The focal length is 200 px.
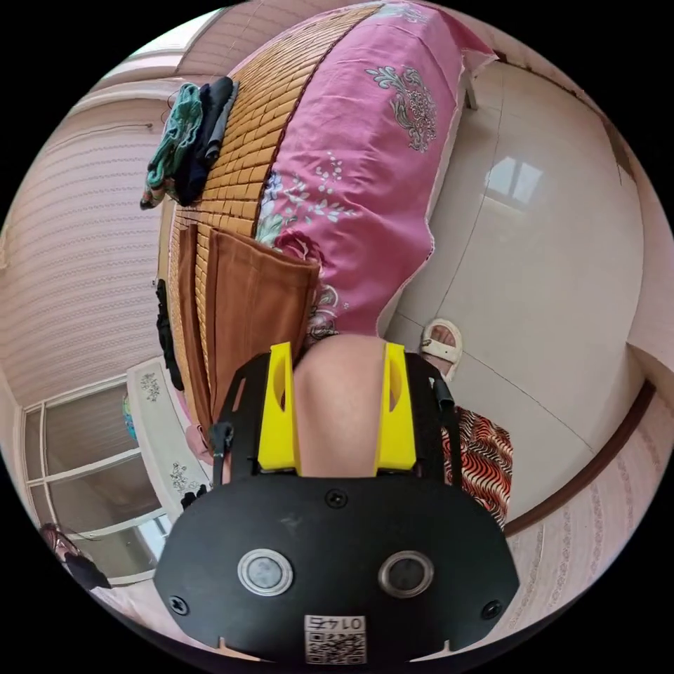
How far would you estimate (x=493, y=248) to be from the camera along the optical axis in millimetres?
392

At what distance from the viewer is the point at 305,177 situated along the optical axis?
134 millimetres

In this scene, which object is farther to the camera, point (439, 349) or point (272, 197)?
point (439, 349)

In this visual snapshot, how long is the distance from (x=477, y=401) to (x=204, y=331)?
78.6 centimetres

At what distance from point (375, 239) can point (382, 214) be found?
0.093 ft

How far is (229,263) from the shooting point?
223 mm

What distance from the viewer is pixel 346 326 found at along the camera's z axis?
244mm

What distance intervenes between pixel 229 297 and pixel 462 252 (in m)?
0.559

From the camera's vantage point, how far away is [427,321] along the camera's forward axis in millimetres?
553

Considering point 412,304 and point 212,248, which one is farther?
point 412,304

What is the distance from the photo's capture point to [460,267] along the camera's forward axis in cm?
45.8

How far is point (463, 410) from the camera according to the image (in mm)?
533

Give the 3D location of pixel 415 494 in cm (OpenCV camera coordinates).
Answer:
(2.2, 4.2, 4.4)

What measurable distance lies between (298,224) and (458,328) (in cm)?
52.5

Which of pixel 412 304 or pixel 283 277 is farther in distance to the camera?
pixel 412 304

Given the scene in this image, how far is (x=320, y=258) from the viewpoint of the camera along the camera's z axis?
0.174m

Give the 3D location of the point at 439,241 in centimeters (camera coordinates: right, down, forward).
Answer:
(28.1, -28.7, 46.5)

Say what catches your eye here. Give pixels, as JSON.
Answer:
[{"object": "glossy tiled floor", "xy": [547, 267]}, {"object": "tiled bamboo mat", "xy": [242, 140]}, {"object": "bed", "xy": [365, 140]}]
